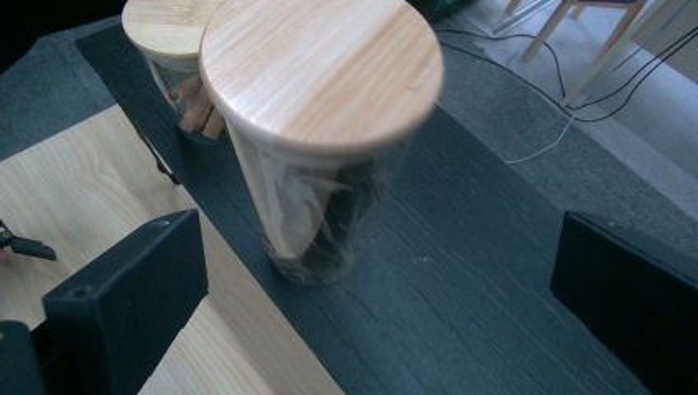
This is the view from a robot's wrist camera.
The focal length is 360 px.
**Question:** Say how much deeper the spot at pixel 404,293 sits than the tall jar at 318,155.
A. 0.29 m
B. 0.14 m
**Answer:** B

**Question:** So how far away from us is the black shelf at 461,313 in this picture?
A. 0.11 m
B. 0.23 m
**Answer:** B

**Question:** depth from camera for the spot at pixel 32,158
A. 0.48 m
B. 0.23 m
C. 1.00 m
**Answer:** A

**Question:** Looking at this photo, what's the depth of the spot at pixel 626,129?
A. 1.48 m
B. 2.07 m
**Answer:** A

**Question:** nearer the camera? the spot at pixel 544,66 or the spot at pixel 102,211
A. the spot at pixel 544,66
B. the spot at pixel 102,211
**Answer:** B

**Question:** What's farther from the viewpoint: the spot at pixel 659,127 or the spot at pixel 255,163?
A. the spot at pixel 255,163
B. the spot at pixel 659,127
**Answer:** B

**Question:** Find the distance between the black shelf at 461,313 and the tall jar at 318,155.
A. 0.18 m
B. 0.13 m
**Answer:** A

